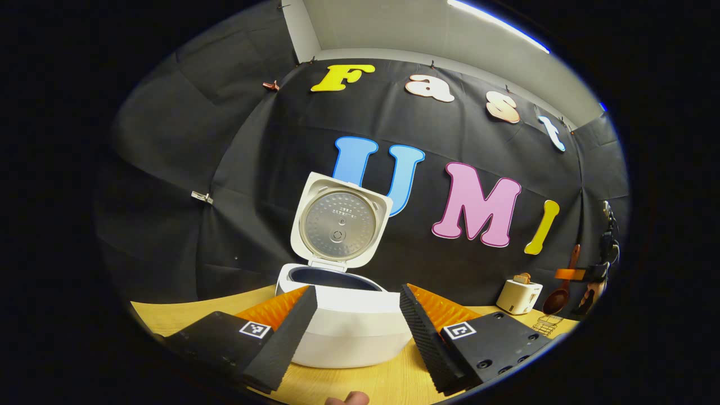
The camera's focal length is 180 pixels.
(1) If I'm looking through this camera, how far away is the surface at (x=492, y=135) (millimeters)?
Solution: About 560 millimeters.
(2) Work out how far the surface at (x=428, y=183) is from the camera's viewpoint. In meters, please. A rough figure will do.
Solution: About 0.60 meters.
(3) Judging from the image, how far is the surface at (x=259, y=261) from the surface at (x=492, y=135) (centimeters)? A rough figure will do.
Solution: About 118 centimeters.
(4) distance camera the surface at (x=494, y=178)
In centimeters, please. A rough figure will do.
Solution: About 54 centimeters.
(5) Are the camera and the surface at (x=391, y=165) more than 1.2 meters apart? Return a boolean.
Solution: False
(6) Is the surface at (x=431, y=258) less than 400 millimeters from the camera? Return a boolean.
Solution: False
